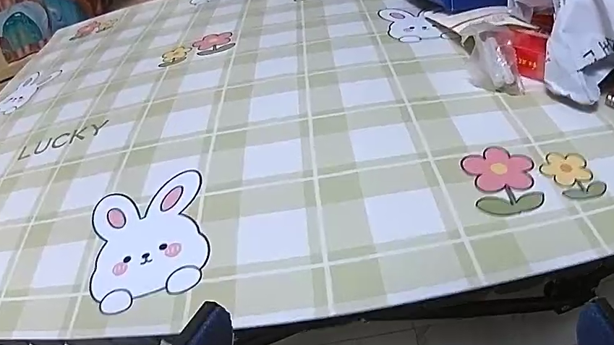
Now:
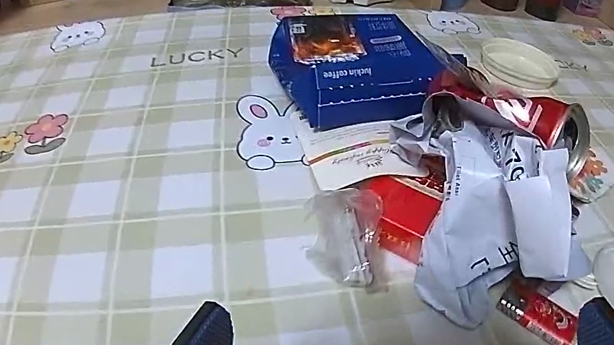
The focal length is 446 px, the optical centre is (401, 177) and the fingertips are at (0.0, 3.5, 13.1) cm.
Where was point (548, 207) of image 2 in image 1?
out of view
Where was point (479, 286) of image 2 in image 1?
[590, 74]
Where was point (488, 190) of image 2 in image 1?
out of view
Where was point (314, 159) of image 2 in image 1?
[454, 26]
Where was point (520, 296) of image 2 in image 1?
out of view
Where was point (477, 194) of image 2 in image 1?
[579, 2]
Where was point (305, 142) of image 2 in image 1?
[443, 21]
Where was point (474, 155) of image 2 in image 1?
out of view
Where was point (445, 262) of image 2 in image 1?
[565, 52]
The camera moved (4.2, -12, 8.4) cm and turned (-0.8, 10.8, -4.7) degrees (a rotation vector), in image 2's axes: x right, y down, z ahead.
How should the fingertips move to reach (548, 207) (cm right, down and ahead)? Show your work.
Match in image 1: out of view, so can't triangulate
Estimated depth ≈ 17.7 cm
Right of the camera ≈ 6.1 cm
Down from the camera ≈ 1.2 cm
Offset = (right, down, depth) − fingertips = (6.1, 1.2, 17.7) − (0.0, 3.5, 13.1) = (6.1, -2.3, 4.6) cm
Between the fingers? no
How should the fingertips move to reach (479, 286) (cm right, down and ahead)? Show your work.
Match in image 1: (590, 74)
Lens distortion: significant, but it mostly cancels in the depth
With the camera's turn undone = (590, 74) rotated by (0.8, -10.8, 4.7) degrees = (505, 85)
Parallax in y = 85 − 286 = -201 px
Pixels from centre = 85 − 177 = -92 px
Depth = (focal length × move down − pixels from centre × move ahead) / parallax = (446 × (-12) − (-92) × 8.4) / (-201) = (-5352 − (-772.8)) / (-201) = -4579.2 / (-201) = 22.8 cm
Right of the camera ≈ 4.1 cm
Down from the camera ≈ 5.8 cm
Offset = (right, down, depth) − fingertips = (4.1, 5.8, 22.8) − (0.0, 3.5, 13.1) = (4.1, 2.3, 9.7) cm
Between the fingers? no
